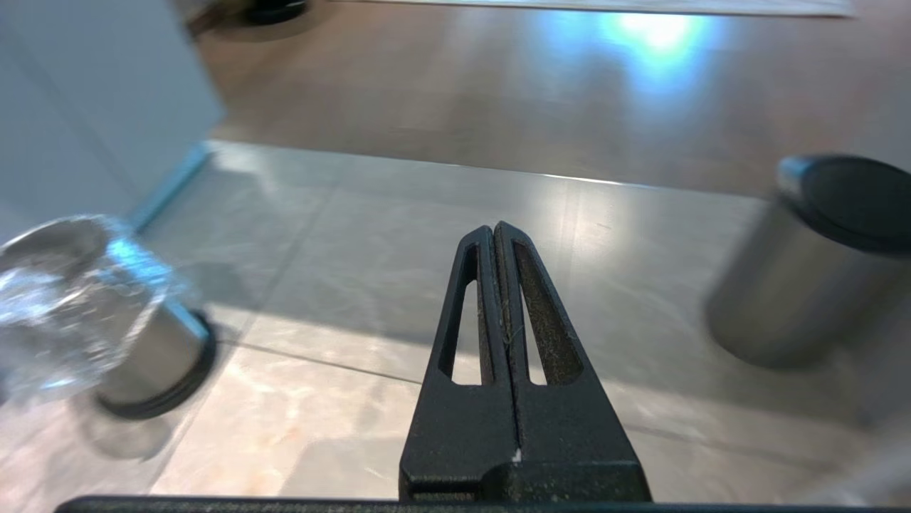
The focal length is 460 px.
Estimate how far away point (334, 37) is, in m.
1.658
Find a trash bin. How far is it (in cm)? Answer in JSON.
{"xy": [820, 258], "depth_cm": 60.5}
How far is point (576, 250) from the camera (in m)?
0.956
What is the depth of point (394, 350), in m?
0.840
